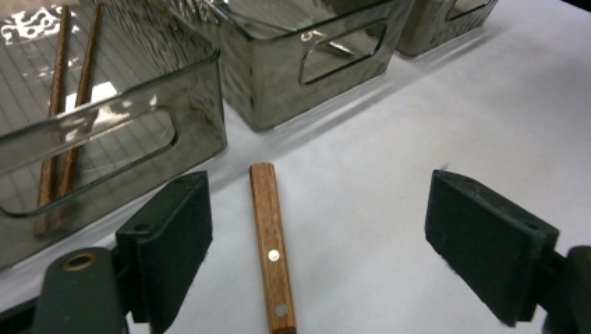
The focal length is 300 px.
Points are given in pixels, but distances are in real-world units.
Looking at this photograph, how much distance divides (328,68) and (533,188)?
187 millimetres

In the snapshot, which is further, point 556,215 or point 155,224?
point 556,215

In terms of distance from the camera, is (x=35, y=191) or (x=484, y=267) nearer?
(x=484, y=267)

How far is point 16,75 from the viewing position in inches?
9.40

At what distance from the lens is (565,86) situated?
300 millimetres

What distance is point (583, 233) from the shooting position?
0.657 feet

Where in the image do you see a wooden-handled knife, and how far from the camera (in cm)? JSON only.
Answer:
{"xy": [272, 244], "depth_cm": 16.6}

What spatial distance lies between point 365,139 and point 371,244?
0.085 meters

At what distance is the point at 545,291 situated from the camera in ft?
0.210

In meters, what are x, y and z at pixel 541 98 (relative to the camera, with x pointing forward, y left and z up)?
(0.287, -0.235, 0.066)

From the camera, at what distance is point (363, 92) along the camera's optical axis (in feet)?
0.874

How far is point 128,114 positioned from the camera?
14.0cm

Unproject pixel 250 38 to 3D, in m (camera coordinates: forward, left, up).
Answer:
(0.168, 0.025, 0.072)

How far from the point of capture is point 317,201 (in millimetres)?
198

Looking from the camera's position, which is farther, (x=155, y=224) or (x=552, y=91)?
(x=552, y=91)

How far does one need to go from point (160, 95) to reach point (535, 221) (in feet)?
0.488

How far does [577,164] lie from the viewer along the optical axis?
23.8 centimetres

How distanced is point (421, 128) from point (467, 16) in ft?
0.521
